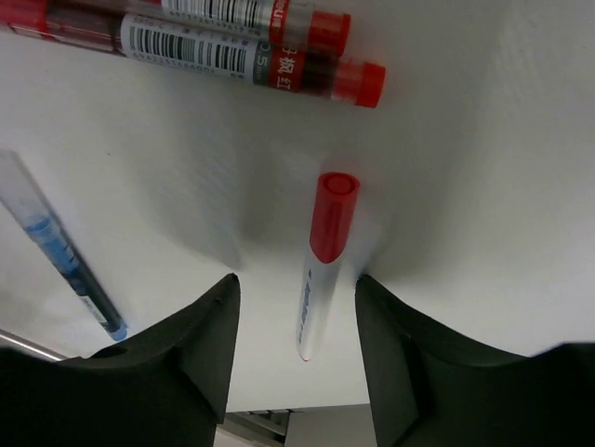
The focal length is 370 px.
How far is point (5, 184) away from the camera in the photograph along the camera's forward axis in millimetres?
139

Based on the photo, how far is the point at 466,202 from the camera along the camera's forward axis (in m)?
0.110

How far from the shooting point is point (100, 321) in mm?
208

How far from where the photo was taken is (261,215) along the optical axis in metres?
0.129

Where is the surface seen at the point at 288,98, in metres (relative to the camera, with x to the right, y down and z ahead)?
(-0.004, -0.033, 0.093)

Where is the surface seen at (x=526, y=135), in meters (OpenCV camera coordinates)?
(0.055, -0.023, 0.090)

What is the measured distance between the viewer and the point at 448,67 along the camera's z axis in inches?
3.20

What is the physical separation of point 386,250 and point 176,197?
7.7 centimetres

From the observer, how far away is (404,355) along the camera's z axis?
0.077 m

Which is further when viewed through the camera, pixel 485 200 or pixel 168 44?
pixel 485 200

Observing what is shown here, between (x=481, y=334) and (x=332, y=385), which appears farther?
(x=332, y=385)

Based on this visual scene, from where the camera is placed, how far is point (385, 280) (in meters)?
0.147

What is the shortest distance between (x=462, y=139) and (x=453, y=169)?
10 mm

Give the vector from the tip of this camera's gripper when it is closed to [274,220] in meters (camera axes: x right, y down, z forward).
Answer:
(-0.008, -0.024, -0.019)

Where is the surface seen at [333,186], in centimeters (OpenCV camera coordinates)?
(0.8, -1.2, 10.5)

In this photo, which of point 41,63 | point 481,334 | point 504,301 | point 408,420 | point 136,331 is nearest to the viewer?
point 408,420

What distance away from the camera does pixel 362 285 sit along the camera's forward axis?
0.425 feet

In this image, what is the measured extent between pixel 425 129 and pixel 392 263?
0.190ft

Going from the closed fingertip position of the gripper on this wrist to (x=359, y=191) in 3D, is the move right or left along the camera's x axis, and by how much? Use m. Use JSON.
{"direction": "right", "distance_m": 0.020}

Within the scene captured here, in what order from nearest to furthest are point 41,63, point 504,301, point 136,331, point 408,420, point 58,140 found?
point 408,420 → point 41,63 → point 58,140 → point 504,301 → point 136,331

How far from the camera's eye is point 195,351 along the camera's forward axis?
0.081m

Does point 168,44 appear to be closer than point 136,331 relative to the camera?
Yes

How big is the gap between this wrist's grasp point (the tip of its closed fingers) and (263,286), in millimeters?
23

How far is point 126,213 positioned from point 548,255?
0.500 ft

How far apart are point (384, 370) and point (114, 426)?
6.5cm

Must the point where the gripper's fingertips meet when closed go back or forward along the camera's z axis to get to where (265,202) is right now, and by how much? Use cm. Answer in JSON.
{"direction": "back", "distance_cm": 2.5}
